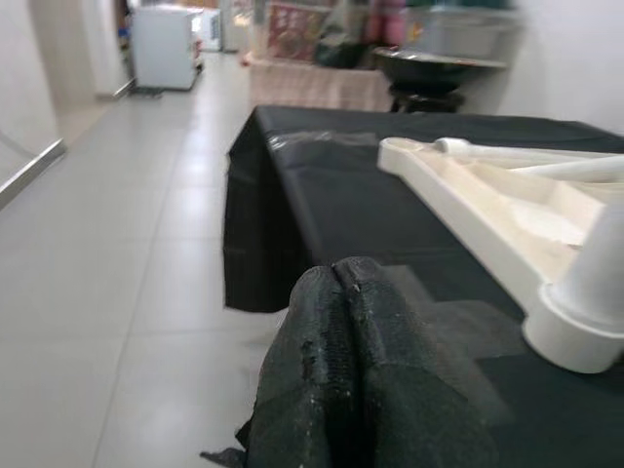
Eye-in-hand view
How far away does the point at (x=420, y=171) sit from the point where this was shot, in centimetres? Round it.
47
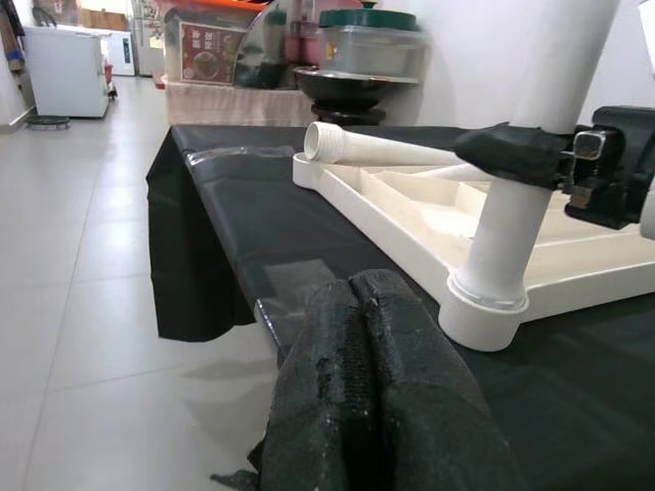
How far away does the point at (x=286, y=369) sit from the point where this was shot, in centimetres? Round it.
7
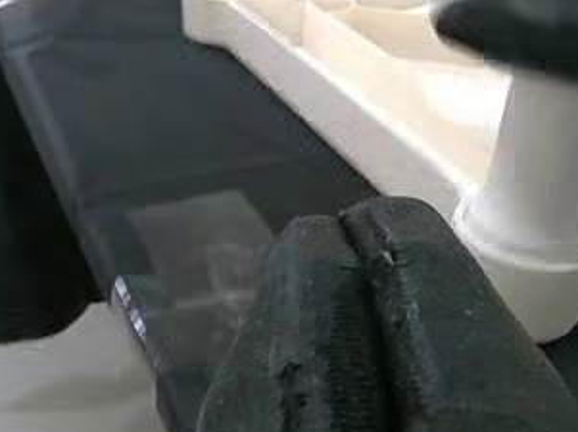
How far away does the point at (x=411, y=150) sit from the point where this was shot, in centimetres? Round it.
35
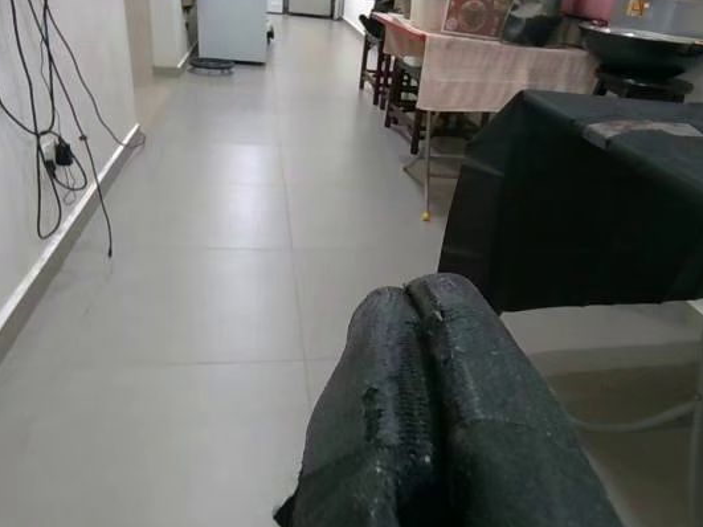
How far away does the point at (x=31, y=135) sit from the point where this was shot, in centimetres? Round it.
134
